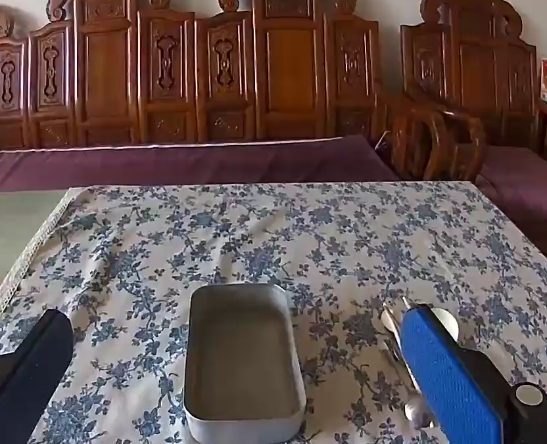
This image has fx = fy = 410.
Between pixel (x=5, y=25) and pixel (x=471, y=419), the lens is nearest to pixel (x=471, y=419).
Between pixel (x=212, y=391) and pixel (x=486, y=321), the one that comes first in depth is pixel (x=212, y=391).
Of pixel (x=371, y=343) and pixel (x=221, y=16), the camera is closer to pixel (x=371, y=343).
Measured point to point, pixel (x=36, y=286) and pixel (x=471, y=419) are 26 inches apart.
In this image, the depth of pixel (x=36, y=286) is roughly 22 inches.
